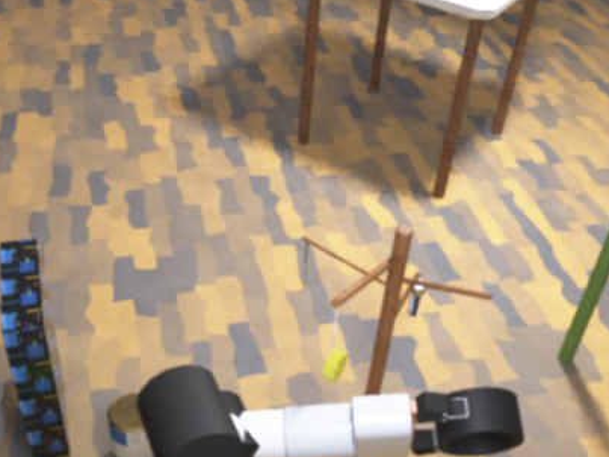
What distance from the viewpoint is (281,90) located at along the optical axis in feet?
7.14

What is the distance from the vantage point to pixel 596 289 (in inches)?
50.52

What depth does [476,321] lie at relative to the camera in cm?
146.8

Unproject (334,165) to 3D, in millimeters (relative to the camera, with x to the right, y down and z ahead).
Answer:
(74, -153, 1881)

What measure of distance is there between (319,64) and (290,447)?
5.519ft

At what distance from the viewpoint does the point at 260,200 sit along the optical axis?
173.9 cm

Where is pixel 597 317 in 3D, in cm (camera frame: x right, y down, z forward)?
(58.4, 17.6, 150.4)

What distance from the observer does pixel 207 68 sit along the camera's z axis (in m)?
2.25

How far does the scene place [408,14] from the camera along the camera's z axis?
270.5 cm

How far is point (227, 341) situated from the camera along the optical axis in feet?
4.52

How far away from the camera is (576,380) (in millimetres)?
1361

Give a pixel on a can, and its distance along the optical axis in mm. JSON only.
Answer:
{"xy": [129, 436], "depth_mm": 1079}

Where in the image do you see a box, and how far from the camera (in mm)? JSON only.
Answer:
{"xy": [34, 350], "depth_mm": 1009}
